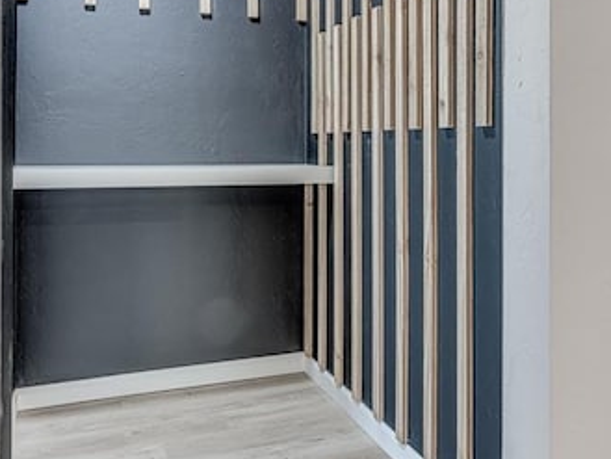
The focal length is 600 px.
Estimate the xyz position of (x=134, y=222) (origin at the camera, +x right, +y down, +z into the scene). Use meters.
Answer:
(-0.76, -0.04, 2.67)

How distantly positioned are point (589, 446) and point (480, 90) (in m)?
0.87

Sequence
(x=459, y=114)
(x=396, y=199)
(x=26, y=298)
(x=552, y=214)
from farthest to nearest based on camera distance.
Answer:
(x=26, y=298) → (x=396, y=199) → (x=459, y=114) → (x=552, y=214)

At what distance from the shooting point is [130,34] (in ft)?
8.42

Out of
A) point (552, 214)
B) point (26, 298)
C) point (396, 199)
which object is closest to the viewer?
point (552, 214)

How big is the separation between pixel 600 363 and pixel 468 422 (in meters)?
0.56

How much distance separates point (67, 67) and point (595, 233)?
216 cm

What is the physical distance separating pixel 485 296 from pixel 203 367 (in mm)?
1567

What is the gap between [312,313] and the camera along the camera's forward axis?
2.91m

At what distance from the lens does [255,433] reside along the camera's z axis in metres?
2.39

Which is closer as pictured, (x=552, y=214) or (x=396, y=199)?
(x=552, y=214)

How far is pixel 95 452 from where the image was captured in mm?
2238

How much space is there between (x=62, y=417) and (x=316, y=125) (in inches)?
64.7

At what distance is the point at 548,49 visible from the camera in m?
1.15

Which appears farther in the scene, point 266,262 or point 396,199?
point 266,262

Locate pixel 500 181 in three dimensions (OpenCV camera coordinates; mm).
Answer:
(498, -129, 1548)

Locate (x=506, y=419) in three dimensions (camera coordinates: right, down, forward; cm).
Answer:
(43, 40, 137)

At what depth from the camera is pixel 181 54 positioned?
104 inches

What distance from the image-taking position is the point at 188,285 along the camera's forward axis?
2.77m

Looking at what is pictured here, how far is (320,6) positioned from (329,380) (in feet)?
5.51

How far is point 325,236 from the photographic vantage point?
9.00 ft

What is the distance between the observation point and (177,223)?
8.95ft
